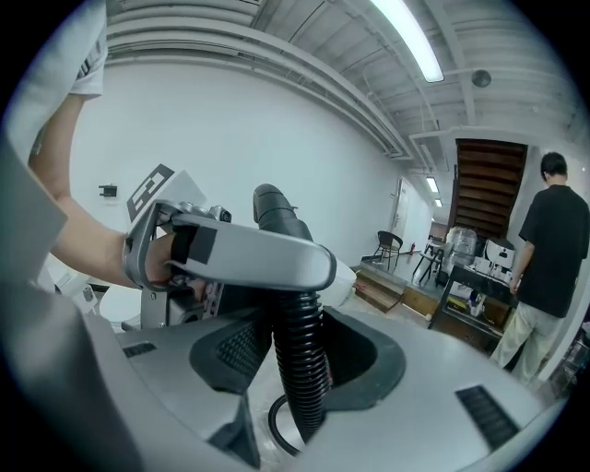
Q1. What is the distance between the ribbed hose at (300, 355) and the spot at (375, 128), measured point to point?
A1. ~2.77 m.

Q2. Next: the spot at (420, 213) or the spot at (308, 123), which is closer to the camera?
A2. The spot at (308, 123).

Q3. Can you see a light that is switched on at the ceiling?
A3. Yes, a bright strip light is on at the ceiling.

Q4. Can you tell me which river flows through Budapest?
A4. The Danube flows through Budapest.

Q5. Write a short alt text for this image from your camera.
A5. Fisheye view of a workshop-like room with a black hose in the foreground and people on both sides.

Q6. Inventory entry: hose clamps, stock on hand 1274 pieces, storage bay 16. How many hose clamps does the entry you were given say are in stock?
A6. The entry lists 1274 pieces in stock.

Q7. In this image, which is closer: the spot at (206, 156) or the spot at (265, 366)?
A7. The spot at (265, 366).

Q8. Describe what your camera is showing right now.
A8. A fisheye view shows grey gripper parts and a black ribbed hose up close, with a person's arm on the left and someone in a dark shirt standing on the right of a white-walled room.

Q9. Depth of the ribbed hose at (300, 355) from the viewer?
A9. ~0.08 m.

